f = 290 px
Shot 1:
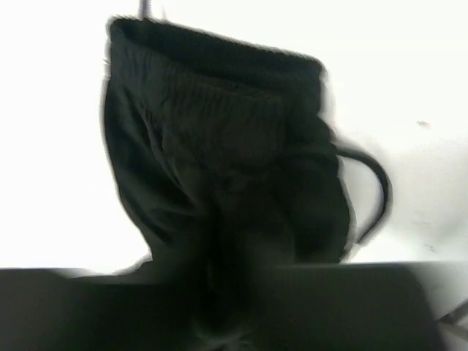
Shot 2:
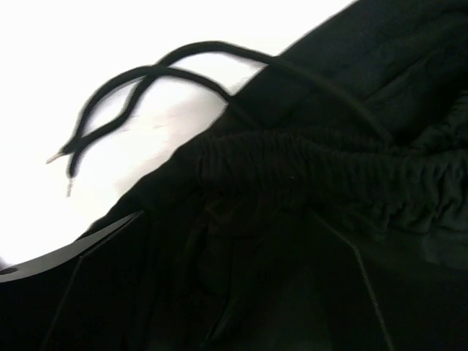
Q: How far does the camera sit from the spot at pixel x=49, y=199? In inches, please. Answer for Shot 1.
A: 15.8 in
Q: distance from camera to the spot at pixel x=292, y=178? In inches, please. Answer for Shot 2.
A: 4.6 in
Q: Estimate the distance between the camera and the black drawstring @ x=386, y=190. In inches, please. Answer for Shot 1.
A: 6.5 in
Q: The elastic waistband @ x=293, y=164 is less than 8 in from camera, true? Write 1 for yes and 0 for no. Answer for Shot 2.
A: 1
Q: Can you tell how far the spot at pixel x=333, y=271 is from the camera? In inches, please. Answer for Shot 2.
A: 4.0 in
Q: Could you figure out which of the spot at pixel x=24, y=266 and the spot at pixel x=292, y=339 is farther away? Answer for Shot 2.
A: the spot at pixel x=292, y=339
